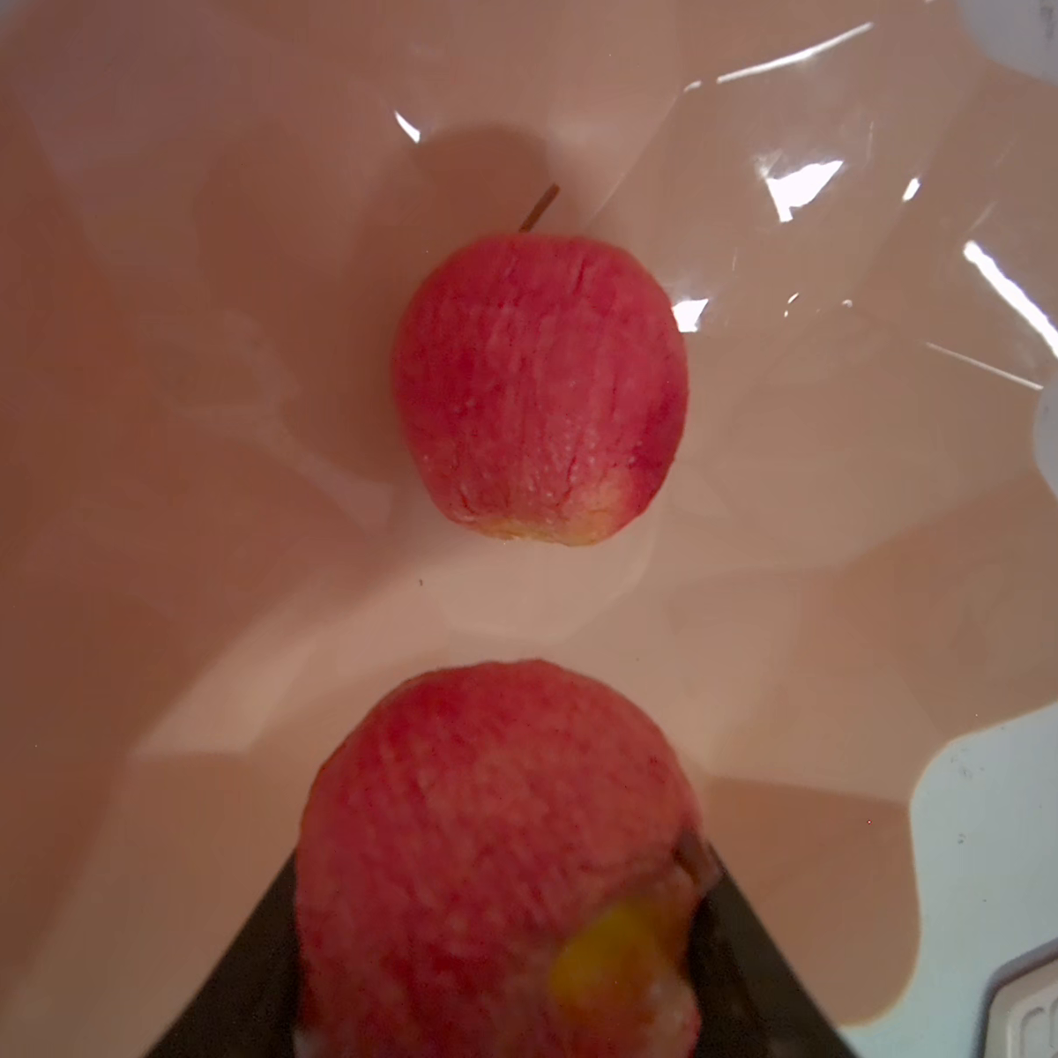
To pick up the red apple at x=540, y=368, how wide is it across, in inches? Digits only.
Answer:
2
